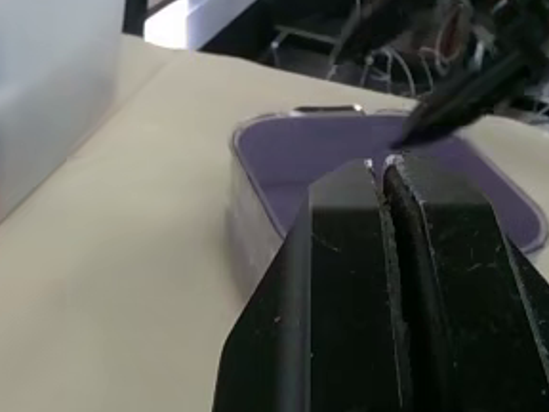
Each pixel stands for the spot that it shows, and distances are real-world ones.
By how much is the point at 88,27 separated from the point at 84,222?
0.124m

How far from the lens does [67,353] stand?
371mm

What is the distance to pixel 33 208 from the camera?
0.461 m

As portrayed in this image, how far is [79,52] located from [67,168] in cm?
7.8

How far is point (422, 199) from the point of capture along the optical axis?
77 mm

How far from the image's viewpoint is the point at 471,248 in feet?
0.231

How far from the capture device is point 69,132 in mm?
498

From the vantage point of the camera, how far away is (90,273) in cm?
42.1

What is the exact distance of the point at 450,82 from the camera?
340 mm

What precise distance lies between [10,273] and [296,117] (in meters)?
0.179

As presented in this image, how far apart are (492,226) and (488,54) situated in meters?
0.267

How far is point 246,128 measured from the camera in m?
0.413

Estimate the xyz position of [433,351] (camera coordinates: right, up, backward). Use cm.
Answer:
(1.3, -1.2, -6.1)

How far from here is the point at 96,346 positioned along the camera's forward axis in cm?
37.8

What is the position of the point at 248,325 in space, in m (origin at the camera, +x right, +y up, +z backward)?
(-0.002, -0.010, -0.068)

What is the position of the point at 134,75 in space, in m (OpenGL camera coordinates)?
(-0.117, 0.110, -0.629)
